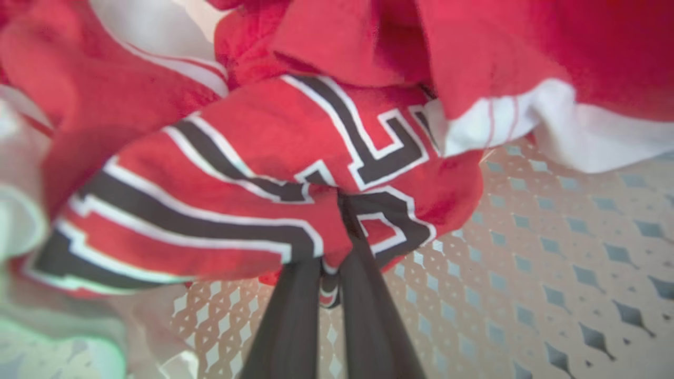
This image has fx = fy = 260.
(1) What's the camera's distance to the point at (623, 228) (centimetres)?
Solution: Approximately 7.8 centimetres
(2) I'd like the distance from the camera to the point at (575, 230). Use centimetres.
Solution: Approximately 8.8 centimetres
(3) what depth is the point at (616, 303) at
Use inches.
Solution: Approximately 2.8 inches
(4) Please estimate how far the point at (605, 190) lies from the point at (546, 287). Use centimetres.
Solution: Approximately 4.0 centimetres
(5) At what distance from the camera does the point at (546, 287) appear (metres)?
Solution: Approximately 0.087 metres
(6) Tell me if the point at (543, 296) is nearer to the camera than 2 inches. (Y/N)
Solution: N
